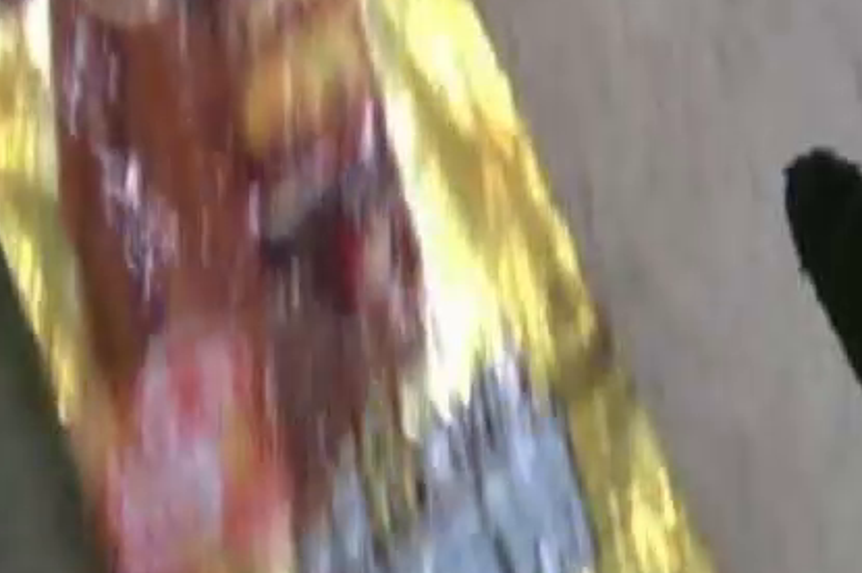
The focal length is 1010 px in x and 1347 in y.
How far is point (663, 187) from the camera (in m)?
0.155
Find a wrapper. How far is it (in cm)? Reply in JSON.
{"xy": [260, 266], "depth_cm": 11.6}
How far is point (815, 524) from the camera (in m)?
0.146
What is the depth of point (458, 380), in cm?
11.7
